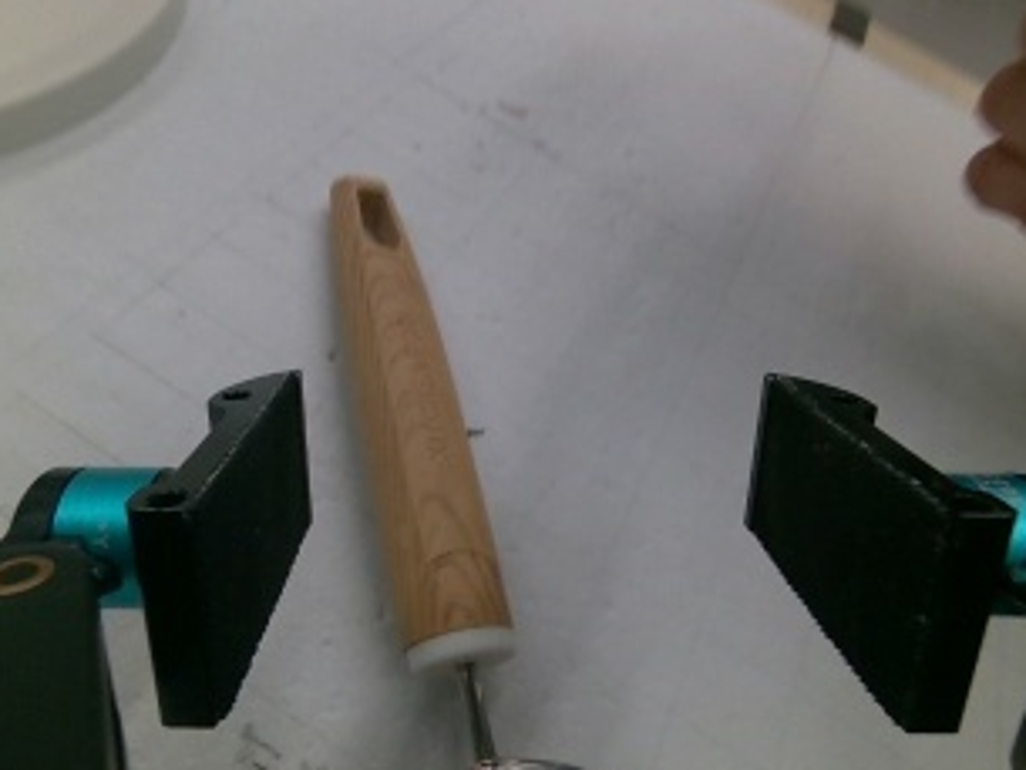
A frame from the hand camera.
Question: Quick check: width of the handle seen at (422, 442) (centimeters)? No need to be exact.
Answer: 2 centimeters.

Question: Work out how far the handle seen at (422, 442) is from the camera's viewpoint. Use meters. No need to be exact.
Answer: 0.14 meters.

